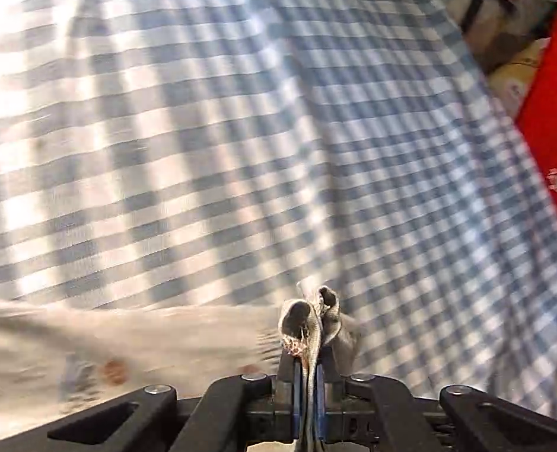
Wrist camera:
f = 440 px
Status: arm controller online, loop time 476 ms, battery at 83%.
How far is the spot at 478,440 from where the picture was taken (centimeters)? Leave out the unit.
6.8

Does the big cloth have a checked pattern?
Yes, it does

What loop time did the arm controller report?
The arm controller reported a loop time of 476 ms.

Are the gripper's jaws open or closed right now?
Closed, pinching some fabric

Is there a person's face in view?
No

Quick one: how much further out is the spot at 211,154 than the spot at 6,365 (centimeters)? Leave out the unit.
14.5

